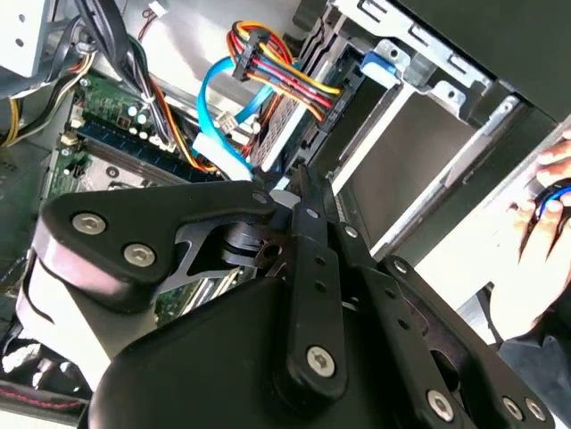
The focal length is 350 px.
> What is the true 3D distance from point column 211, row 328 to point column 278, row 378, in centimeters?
About 1.6 centimeters.
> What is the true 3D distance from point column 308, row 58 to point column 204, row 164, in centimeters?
About 12.8 centimeters.
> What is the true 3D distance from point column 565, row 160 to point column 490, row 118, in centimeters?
About 25.8 centimeters.
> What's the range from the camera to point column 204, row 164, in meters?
0.306 meters, roughly.
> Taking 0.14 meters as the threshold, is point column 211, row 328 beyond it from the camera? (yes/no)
No
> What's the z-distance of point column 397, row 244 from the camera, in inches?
That's 7.9 inches.
